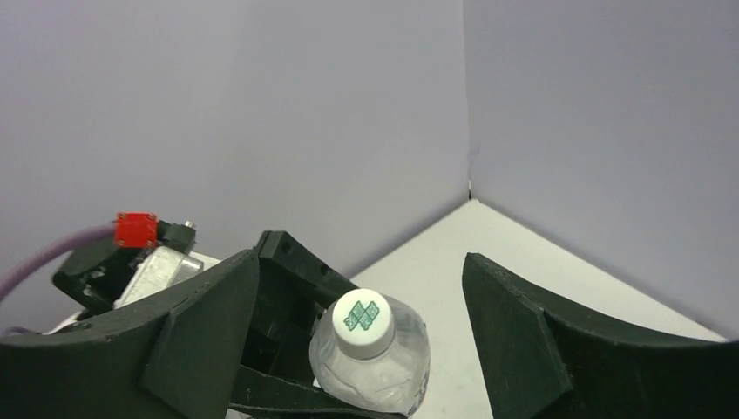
* **the white cap at (362,323) span across:** 0.028 meters
* **the white cap at (362,323) depth value:** 0.182 meters
